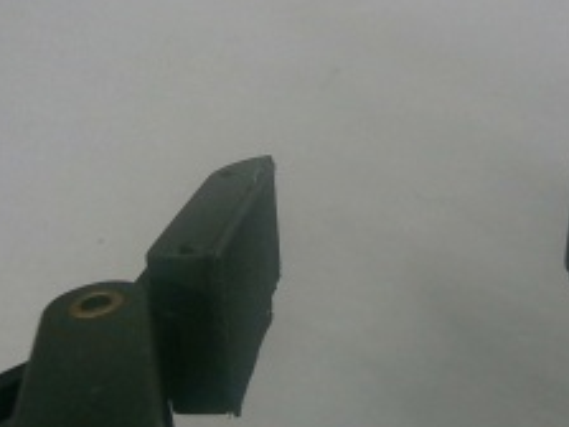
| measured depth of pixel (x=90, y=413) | 5.9 centimetres |
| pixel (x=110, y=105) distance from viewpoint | 18.0 centimetres |
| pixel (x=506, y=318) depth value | 13.2 centimetres |
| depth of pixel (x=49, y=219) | 16.5 centimetres |
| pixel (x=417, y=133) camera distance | 15.8 centimetres |
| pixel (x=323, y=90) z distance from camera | 17.0 centimetres |
